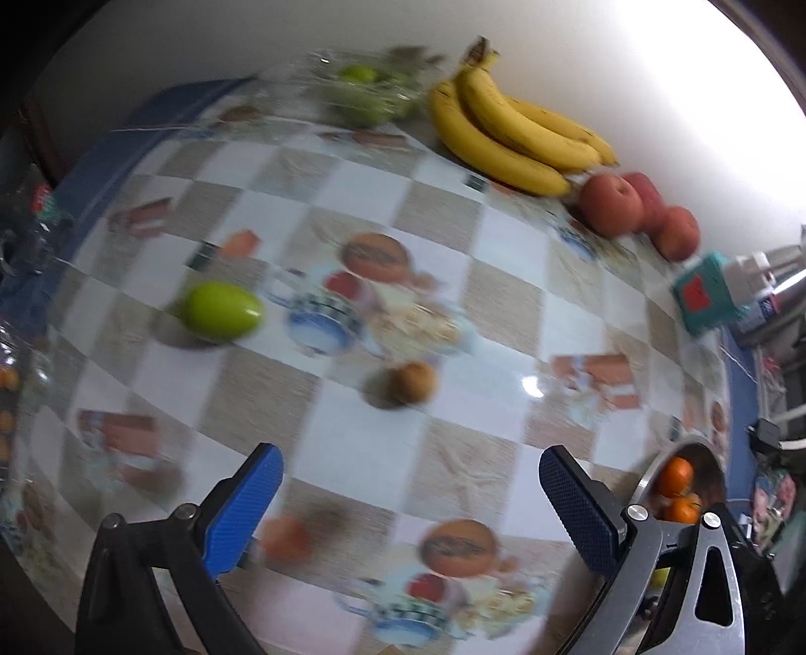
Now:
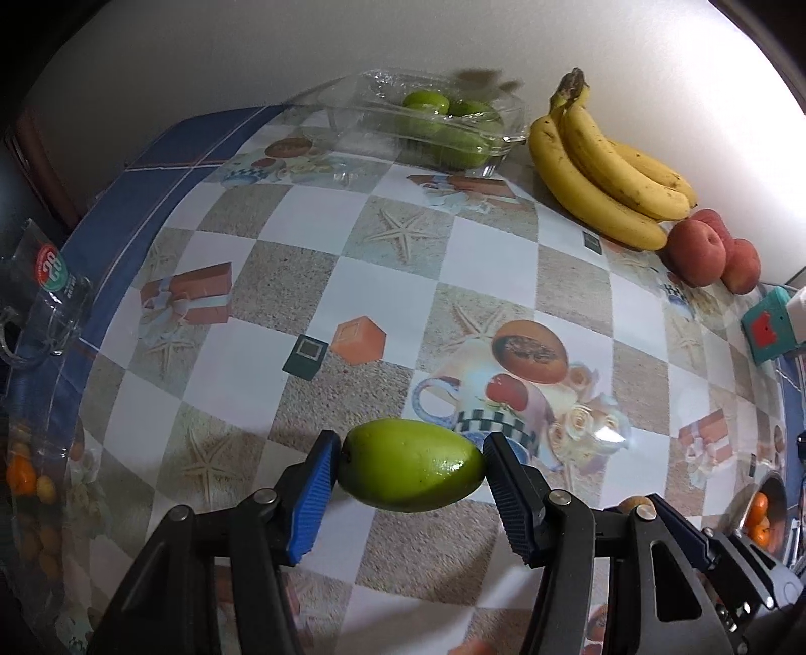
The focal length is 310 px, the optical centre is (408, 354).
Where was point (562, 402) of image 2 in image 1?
[397, 300]
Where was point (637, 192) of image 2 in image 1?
[525, 137]
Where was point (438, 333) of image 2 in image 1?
[298, 240]
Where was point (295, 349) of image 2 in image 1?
[196, 251]
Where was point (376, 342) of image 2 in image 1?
[250, 245]
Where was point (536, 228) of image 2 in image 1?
[415, 169]
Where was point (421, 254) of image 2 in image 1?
[304, 186]
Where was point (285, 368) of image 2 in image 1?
[186, 263]
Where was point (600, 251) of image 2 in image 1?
[482, 189]
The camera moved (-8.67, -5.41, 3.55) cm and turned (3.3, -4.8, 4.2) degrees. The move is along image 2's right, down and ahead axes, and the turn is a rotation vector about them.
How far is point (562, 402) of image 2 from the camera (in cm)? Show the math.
In image 1: (397, 300)
Lens distortion: too large to triangulate
Depth: about 17.0 cm
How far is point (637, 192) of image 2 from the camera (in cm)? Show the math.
In image 1: (525, 137)
Lens distortion: too large to triangulate
Depth: about 18.7 cm
